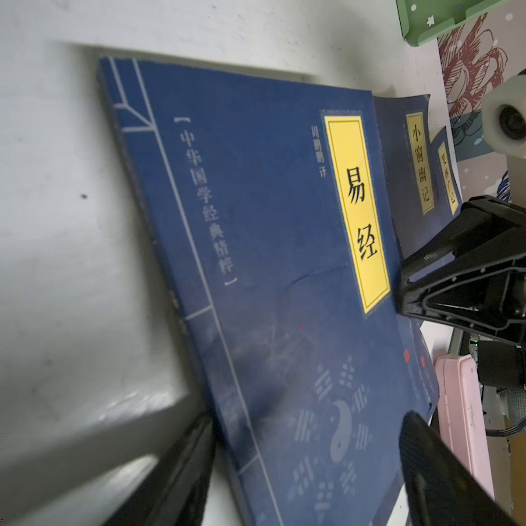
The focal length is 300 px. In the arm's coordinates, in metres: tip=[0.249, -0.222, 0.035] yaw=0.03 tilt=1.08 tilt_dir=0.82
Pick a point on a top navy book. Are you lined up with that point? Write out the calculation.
Top navy book: at (272, 254)
Where the gripper would land if it went straight down: (265, 418)
Error right in the image: about -0.002 m
Error up in the image: about 0.053 m
Image right, in the arm's axes = (cos(yaw), sin(yaw)) = (cos(0.03), sin(0.03)) = (1.000, 0.030)
Image up, in the arm's axes = (-sin(yaw), cos(yaw)) = (-0.030, 1.000)
Move = error right * image right + error up * image up = -0.002 * (1.000, 0.030) + 0.053 * (-0.030, 1.000) = (-0.004, 0.053) m
New position = tip + move = (0.249, -0.222) + (-0.004, 0.053) = (0.245, -0.169) m
Distance to move = sqrt((-0.004)^2 + 0.053^2) = 0.053 m
Lined up (within 0.02 m)? 0.053 >= 0.02, so no
